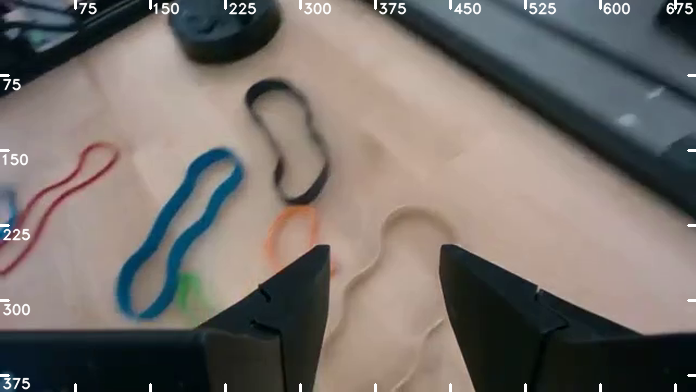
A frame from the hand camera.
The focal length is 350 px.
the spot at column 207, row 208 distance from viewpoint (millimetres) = 296
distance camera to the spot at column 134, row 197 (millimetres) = 325
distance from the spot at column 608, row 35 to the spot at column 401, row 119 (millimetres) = 215
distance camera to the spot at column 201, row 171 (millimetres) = 325
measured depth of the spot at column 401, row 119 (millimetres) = 318
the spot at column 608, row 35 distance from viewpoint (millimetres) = 332
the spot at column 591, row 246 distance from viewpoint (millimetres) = 241
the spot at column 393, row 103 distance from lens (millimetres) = 327
